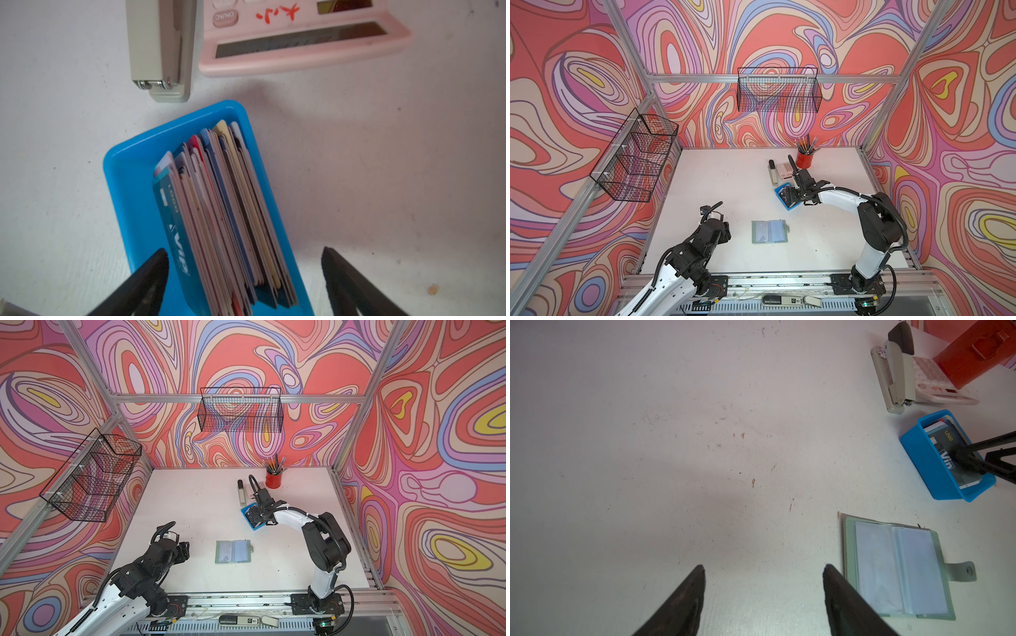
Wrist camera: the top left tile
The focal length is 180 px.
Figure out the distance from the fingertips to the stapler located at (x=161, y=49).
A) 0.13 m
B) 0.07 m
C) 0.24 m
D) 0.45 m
A
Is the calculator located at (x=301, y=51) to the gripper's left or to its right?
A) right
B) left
A
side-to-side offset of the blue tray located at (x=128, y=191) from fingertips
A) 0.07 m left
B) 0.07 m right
A
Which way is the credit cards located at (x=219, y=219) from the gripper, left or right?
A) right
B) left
B
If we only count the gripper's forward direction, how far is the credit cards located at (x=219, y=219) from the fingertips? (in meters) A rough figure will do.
0.01 m
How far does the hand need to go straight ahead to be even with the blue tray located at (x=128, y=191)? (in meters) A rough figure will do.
0.03 m
